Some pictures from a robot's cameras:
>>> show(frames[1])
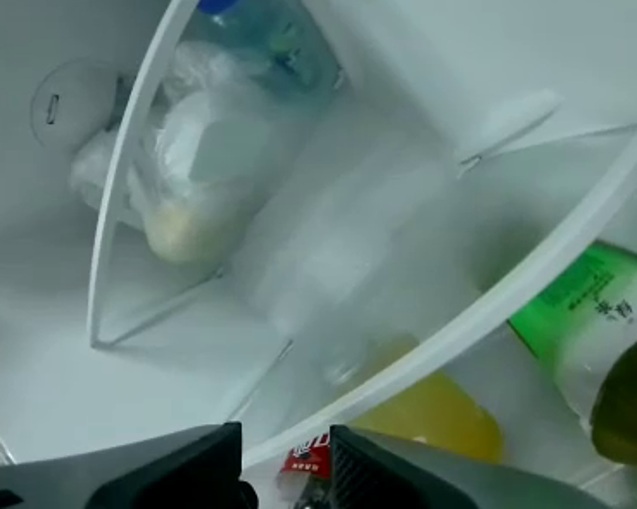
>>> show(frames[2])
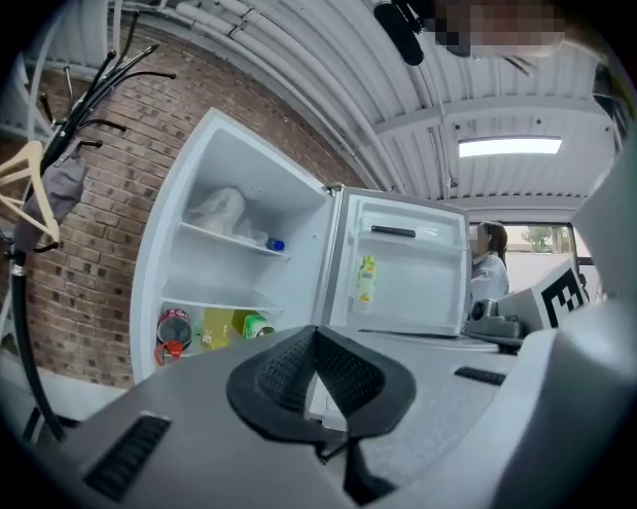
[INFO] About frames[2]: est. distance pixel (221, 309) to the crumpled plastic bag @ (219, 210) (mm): 357
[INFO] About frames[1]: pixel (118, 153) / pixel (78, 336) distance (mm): 247
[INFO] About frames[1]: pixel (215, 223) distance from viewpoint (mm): 336
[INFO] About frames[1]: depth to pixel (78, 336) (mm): 228
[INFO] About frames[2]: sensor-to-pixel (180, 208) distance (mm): 329
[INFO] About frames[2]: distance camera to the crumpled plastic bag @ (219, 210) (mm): 509
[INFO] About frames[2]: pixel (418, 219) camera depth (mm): 459
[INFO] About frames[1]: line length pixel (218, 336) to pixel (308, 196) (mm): 264
